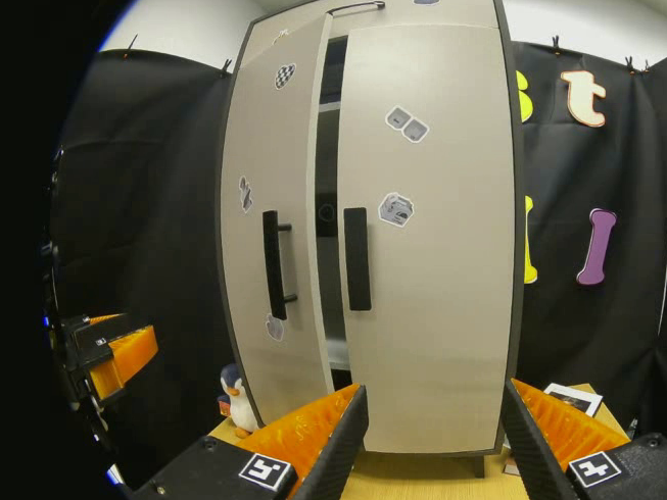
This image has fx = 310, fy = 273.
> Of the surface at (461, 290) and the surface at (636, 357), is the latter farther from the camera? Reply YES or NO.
YES
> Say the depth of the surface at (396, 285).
15.3 in
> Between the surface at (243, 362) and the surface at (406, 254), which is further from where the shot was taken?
The surface at (243, 362)
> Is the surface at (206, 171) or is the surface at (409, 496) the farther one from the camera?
The surface at (206, 171)
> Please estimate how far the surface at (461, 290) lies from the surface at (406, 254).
3.5 in
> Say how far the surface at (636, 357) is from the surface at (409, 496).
42.6 in
